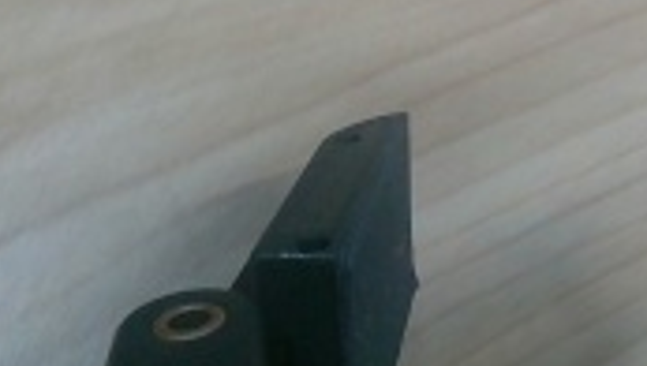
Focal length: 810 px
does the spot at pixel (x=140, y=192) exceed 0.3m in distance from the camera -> No
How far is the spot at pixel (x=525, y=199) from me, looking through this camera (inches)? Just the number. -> 5
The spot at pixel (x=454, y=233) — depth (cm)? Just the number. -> 12
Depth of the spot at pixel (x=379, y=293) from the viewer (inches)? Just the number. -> 3
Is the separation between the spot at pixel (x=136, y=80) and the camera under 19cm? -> Yes
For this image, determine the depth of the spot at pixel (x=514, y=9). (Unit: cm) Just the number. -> 14
